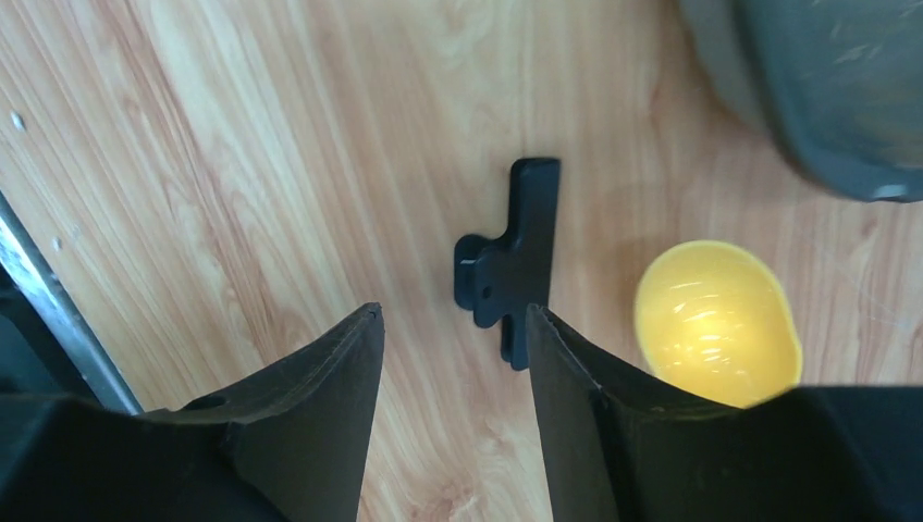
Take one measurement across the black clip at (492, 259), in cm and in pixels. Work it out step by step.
Actual span ~ 4.4 cm
Edge pixels: (454, 256), (551, 265)
Apparent span = sqrt((551 - 454)**2 + (265 - 256)**2) = 97 px
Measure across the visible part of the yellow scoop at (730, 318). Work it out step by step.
Actual span ~ 6.4 cm
Edge pixels: (642, 350), (785, 299)
Apparent span = sqrt((785 - 642)**2 + (350 - 299)**2) = 152 px
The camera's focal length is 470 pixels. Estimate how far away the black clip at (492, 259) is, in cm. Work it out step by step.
Depth = focal length * actual span / apparent span = 470 * 4.4 / 97 = 21.3 cm
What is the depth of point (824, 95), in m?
0.133
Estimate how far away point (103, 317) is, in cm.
18.7
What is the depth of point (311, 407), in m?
0.077
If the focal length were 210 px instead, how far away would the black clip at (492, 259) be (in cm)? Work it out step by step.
Depth = focal length * actual span / apparent span = 210 * 4.4 / 97 = 9.5 cm
